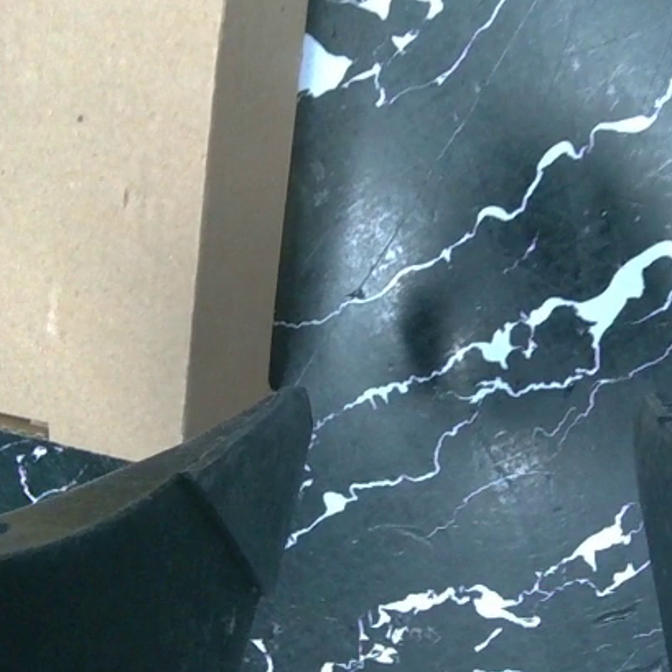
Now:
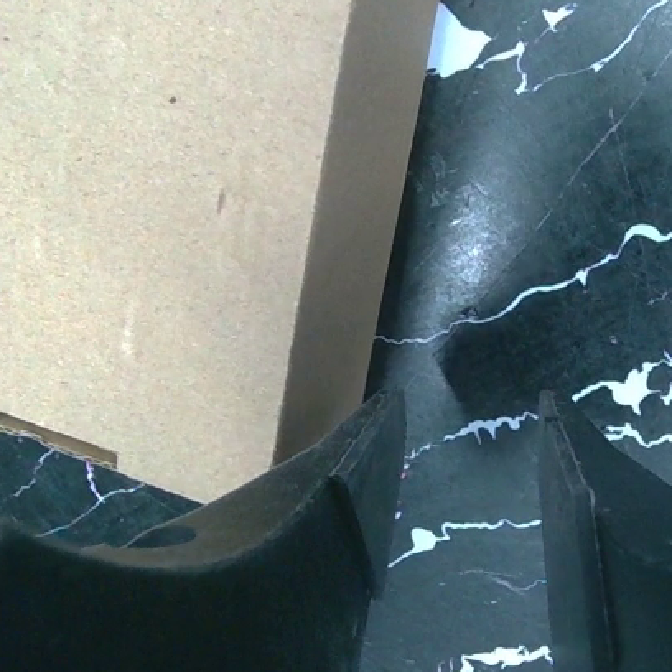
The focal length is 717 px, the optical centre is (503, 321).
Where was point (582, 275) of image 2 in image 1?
[446, 254]
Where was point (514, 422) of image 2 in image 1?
[403, 386]
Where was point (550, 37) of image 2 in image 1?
[400, 58]
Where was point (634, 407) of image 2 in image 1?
[502, 363]
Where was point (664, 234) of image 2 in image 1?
[509, 213]
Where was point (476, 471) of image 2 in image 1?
[375, 434]
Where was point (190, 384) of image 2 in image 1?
[108, 355]
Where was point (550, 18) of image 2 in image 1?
[399, 43]
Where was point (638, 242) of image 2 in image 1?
[489, 222]
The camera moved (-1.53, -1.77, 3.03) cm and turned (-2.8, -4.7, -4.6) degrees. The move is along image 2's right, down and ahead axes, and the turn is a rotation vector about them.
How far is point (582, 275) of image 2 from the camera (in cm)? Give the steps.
Same point in image 1: (446, 254)
Lens distortion: small
With the camera's turn undone = (446, 254) rotated by (2.8, 4.7, 4.6) degrees = (512, 217)
Disparity in x = 512 − 582 = -70 px
Pixels from centre = 512 − 503 = 9 px
Depth = (focal length × move right − pixels from centre × move ahead) / disparity = (717 × (-1.53) − 9 × 3.03) / (-70) = (-1097.01 − 27.27) / (-70) = -1124.28 / (-70) = 16.1 cm
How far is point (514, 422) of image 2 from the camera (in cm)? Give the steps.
Same point in image 1: (403, 386)
Lens distortion: small
With the camera's turn undone = (403, 386) rotated by (2.8, 4.7, 4.6) degrees = (459, 345)
Disparity in y = 345 − 422 = -77 px
Pixels from centre = 345 − 321 = 24 px
Depth = (focal length × move down − pixels from centre × move ahead) / disparity = (717 × (-1.77) − 24 × 3.03) / (-77) = (-1269.09 − 72.72) / (-77) = -1341.81 / (-77) = 17.4 cm
